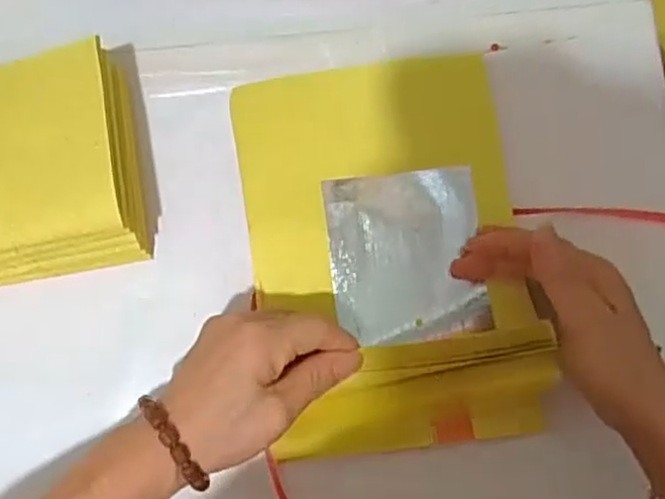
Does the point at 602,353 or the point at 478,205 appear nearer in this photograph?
the point at 602,353

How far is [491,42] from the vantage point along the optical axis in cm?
46.5

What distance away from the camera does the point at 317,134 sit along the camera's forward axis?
434 mm

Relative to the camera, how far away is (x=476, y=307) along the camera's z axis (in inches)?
16.53

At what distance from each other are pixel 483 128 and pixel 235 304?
183mm

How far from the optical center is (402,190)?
0.432 m

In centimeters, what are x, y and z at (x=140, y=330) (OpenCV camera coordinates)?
(-13.5, 5.7, 49.2)

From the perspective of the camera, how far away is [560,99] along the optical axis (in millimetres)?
440

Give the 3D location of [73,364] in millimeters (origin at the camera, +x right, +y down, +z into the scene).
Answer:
(-184, 81, 493)

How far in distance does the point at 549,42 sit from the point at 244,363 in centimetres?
28.5

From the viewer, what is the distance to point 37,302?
1.591 feet

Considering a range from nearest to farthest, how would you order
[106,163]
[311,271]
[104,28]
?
[106,163], [311,271], [104,28]

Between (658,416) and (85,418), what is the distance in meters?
0.361

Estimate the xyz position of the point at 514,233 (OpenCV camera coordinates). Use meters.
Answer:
(0.097, -0.008, 0.388)

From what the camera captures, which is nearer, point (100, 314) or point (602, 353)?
point (602, 353)

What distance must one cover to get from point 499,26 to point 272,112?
6.30 inches

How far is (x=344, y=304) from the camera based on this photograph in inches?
16.51

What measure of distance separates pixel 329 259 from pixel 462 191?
0.090 m

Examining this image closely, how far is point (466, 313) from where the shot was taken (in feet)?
1.377

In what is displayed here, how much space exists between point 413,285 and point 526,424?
10.0 cm

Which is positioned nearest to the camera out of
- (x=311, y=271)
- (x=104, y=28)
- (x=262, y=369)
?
(x=262, y=369)

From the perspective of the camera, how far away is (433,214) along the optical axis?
1.410 feet

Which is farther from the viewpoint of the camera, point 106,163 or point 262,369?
point 106,163
